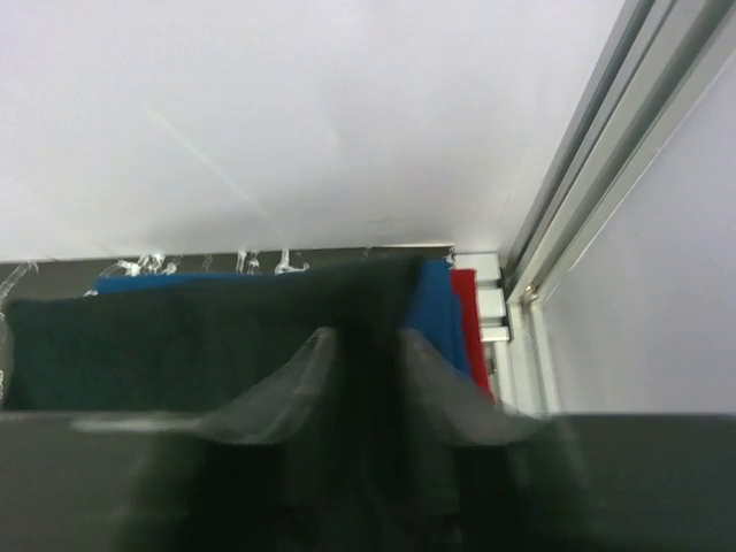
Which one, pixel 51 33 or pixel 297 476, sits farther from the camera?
pixel 51 33

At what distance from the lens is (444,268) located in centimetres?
27.3

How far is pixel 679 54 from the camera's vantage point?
6.19 inches

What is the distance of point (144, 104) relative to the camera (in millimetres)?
209

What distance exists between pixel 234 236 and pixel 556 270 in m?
0.223

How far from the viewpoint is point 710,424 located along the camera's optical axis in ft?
0.111

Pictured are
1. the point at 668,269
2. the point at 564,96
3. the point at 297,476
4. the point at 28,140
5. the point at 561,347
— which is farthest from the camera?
the point at 561,347

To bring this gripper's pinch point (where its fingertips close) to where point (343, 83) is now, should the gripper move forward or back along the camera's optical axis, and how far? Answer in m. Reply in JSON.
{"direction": "forward", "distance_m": 0.049}

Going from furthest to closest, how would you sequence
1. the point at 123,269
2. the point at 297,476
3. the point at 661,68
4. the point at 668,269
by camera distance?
the point at 123,269 → the point at 668,269 → the point at 661,68 → the point at 297,476

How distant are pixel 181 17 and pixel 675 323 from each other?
23.0cm

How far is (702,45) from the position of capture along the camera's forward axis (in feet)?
0.504

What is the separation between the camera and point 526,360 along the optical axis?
335mm

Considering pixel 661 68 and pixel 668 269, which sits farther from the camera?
pixel 668 269

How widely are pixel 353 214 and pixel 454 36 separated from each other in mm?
136

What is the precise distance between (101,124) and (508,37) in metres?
0.194

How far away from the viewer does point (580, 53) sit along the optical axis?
0.185 meters

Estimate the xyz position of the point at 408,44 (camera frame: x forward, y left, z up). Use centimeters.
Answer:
(18.1, -1.5, 9.6)

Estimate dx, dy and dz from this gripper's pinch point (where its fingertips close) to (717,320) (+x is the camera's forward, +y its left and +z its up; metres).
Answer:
(0.010, -0.125, 0.005)

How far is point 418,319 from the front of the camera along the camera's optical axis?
26.0cm

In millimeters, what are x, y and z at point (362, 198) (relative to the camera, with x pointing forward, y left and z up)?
(278, 6, 51)

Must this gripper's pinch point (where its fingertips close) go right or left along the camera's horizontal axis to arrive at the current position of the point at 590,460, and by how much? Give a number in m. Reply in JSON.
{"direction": "right", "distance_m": 0.017}

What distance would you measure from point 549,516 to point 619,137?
7.87 inches

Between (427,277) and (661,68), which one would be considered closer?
(661,68)

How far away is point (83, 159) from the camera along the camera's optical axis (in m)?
0.244

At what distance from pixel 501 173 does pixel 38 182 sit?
27.0 cm

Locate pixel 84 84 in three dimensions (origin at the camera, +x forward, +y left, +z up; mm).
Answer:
(198, 128, 88)

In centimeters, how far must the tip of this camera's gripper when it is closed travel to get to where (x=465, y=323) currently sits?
13.1
